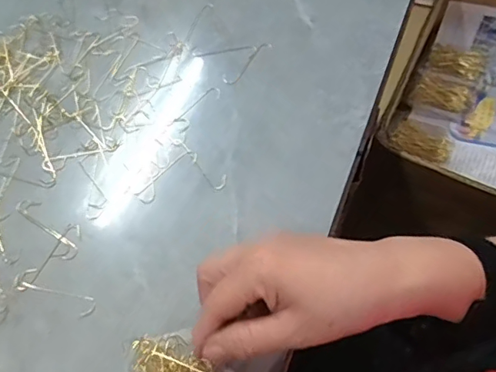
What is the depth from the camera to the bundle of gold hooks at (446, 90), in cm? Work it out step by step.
Edges: (416, 83), (473, 102)
True span across the view ≈ 8.5 cm
Apparent span = sqrt((473 - 416)^2 + (102 - 83)^2) = 60 px
Focal length ≈ 490 px
Depth = focal length * true span / apparent span = 490 * 8.5 / 60 = 69.4 cm
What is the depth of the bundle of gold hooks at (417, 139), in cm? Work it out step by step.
Edges: (393, 130), (451, 152)
True span across the view ≈ 8.2 cm
Apparent span = sqrt((451 - 393)^2 + (152 - 130)^2) = 62 px
Depth = focal length * true span / apparent span = 490 * 8.2 / 62 = 64.8 cm
